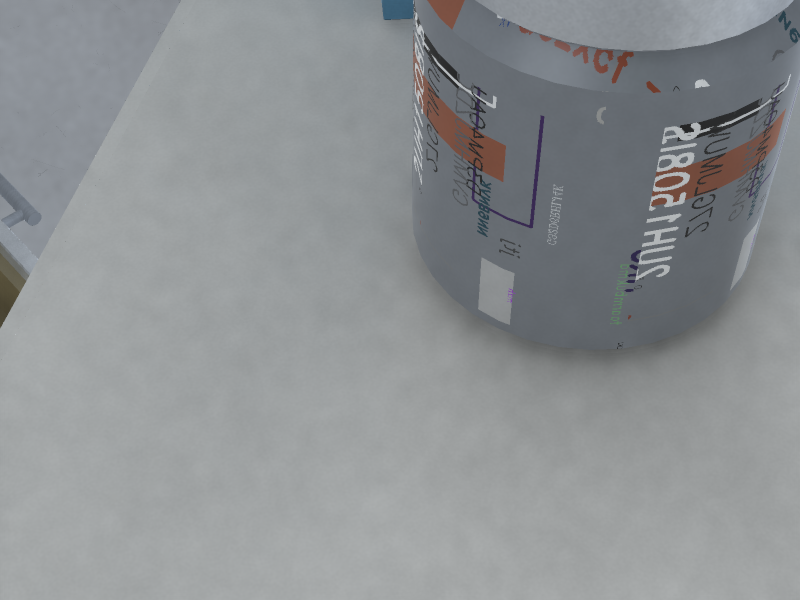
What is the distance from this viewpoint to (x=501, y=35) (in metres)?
0.25

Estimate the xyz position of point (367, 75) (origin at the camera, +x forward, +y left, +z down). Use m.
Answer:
(0.372, 0.009, -0.059)

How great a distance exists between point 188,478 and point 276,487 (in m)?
0.02

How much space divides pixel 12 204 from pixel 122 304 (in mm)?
710

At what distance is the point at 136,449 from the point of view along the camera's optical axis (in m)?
0.30

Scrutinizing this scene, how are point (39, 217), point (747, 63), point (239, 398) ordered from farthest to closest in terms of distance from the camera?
point (39, 217) > point (239, 398) > point (747, 63)

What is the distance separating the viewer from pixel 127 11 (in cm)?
135.9

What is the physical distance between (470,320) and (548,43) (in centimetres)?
8.5

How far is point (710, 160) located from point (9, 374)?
15.6cm

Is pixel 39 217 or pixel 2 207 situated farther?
pixel 2 207

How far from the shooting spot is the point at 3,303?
972mm

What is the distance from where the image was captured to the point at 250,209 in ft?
1.12

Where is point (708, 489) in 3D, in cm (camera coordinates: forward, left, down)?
(28.9, -6.3, 3.9)

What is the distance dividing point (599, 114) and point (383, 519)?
92 millimetres

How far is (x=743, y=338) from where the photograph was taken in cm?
31.5

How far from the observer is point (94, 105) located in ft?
4.18

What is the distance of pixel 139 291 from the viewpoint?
1.063 ft

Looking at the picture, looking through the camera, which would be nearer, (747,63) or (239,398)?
(747,63)

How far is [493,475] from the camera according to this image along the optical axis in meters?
0.29

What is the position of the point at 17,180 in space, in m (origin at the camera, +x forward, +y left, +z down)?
(1.212, 0.329, -0.103)

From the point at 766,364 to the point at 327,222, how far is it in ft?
0.35

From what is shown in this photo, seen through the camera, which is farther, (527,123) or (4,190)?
(4,190)

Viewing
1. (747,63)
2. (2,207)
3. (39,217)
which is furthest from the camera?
(2,207)
